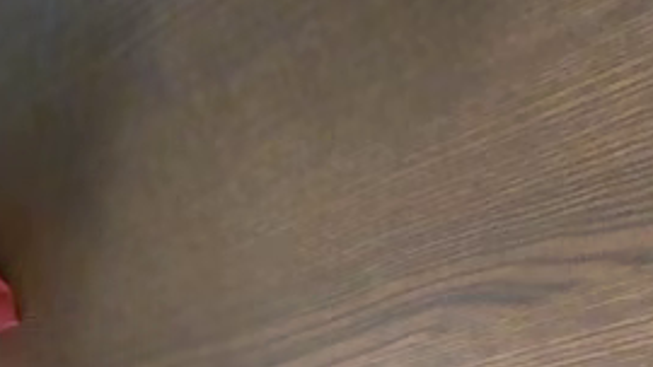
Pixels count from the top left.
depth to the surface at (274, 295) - 0.376 meters
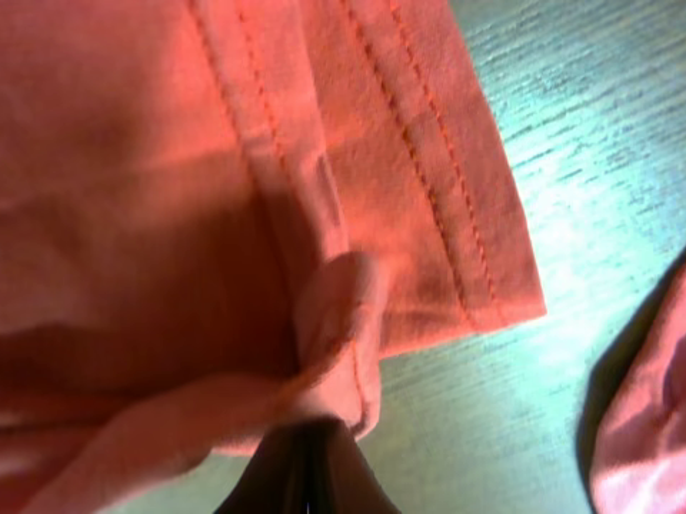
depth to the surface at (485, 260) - 0.089 meters
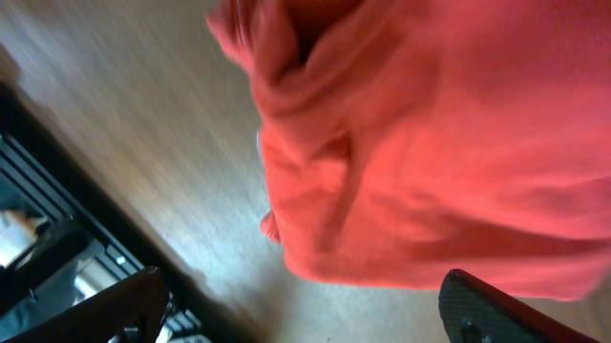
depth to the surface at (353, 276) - 0.182 meters
